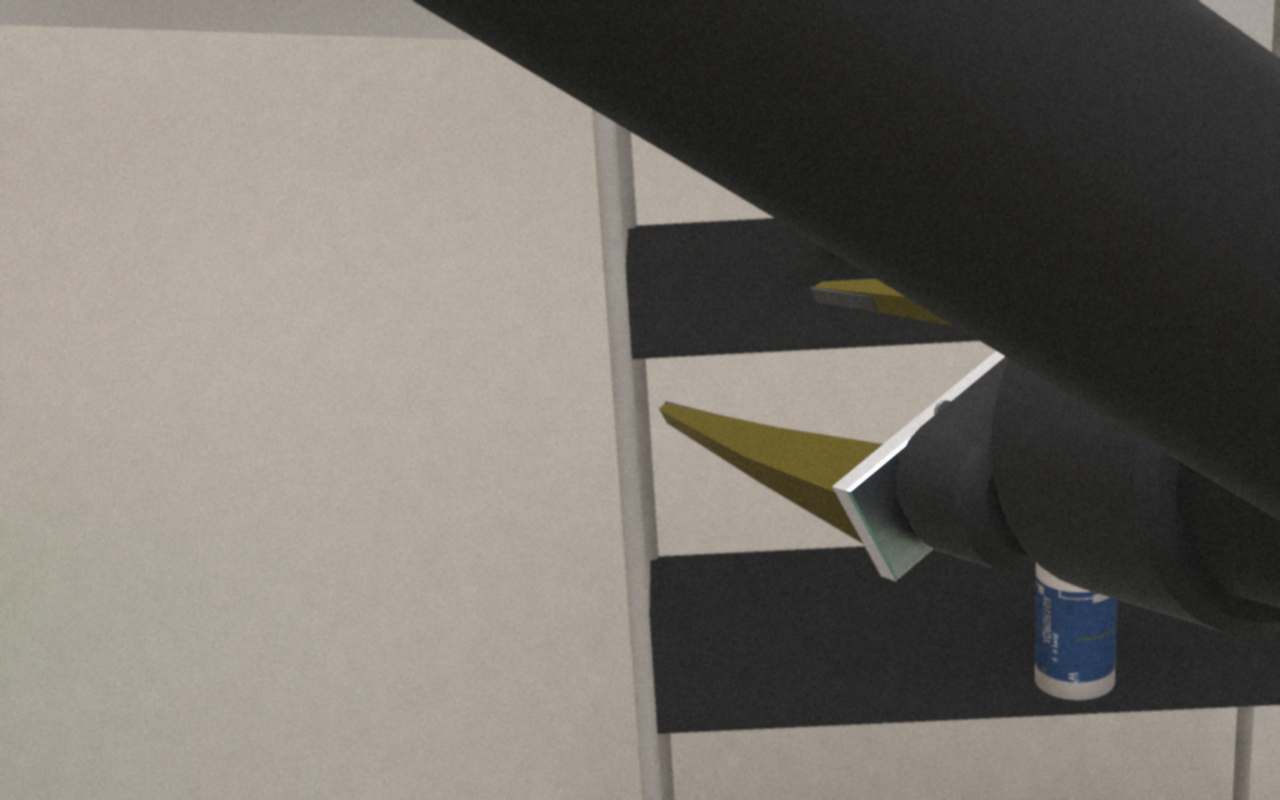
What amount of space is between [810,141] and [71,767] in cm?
210.6

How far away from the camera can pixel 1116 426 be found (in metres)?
0.374

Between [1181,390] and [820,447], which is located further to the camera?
[820,447]

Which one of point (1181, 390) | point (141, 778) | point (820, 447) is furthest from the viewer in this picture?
point (141, 778)

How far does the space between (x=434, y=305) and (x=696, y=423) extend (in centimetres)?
296.9

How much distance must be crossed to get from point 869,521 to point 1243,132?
182mm

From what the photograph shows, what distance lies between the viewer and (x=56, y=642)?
8.127ft

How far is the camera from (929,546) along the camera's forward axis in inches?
17.08

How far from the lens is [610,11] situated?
0.239m

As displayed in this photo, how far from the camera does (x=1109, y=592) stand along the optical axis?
1.316 ft

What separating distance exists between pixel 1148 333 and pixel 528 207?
3.676m

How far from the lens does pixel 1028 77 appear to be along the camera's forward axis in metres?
0.249

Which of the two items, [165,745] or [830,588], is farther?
[165,745]

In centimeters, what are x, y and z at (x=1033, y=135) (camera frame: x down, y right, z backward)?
(-3.1, 4.6, -25.0)

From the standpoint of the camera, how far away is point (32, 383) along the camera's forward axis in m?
3.249

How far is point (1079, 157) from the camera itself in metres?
0.253

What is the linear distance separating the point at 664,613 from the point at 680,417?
4.209 feet

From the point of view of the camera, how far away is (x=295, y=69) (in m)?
5.031

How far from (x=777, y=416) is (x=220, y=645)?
0.881m

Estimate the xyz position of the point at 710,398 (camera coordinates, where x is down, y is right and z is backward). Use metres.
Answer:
(-0.002, 0.100, -3.029)

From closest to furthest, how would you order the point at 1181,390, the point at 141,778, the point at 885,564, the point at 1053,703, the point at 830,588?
1. the point at 1181,390
2. the point at 885,564
3. the point at 1053,703
4. the point at 830,588
5. the point at 141,778

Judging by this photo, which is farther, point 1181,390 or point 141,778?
point 141,778

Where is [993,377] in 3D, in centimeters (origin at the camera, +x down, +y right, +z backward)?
(-0.5, 7.1, -43.2)
